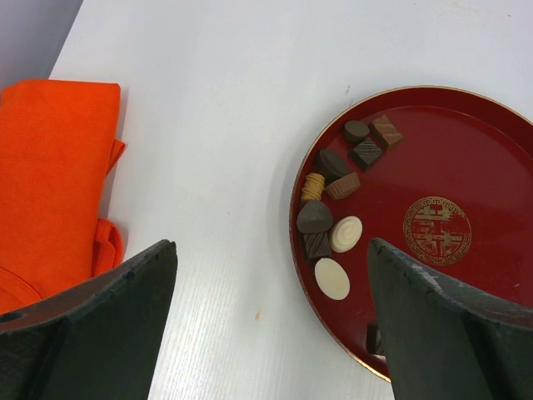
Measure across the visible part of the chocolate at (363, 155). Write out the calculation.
Actual size ≈ 2.8 cm
Edge pixels: (356, 163), (375, 144)
Size in pixels = sqrt((375 - 356)^2 + (163 - 144)^2) = 27 px
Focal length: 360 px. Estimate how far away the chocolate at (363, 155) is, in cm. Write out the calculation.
Depth = focal length * actual size / size in pixels = 360 * 2.8 / 27 = 37.3 cm
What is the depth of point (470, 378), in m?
0.07
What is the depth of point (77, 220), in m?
0.33
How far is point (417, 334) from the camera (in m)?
0.10
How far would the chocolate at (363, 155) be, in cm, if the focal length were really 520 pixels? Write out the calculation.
Depth = focal length * actual size / size in pixels = 520 * 2.8 / 27 = 53.9 cm
